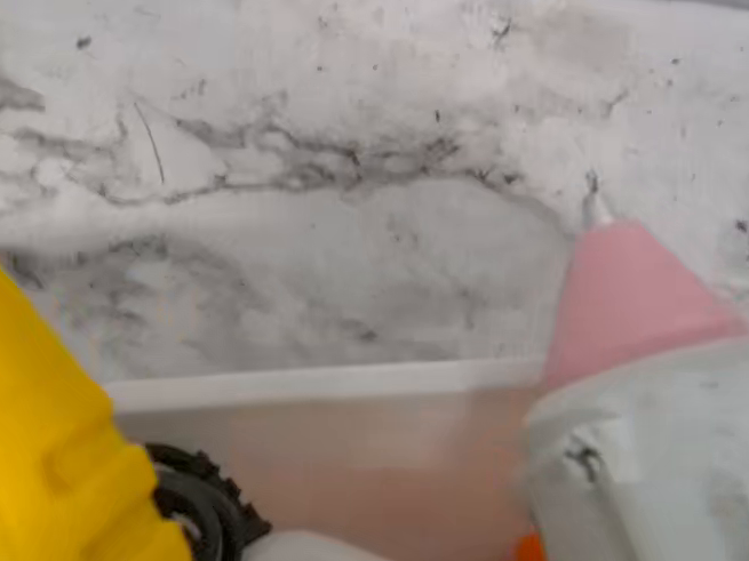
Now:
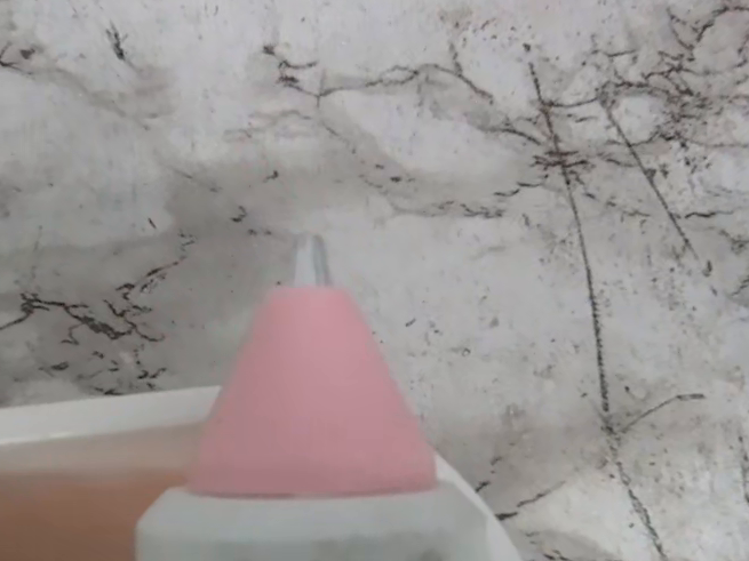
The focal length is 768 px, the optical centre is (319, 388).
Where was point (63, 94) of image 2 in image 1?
[538, 224]
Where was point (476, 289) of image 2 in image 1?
out of view
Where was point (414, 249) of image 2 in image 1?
out of view
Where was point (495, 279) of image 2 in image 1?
out of view
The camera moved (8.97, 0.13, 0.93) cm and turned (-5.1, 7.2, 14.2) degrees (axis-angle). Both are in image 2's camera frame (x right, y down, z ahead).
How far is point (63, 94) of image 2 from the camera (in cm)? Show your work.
Match in image 1: (538, 224)
Lens distortion: small, but non-square pixels can throw off triangulation
Depth ≈ 20.8 cm
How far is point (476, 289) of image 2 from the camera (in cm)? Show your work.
Match in image 1: out of view, so can't triangulate
Depth ≈ 20.3 cm
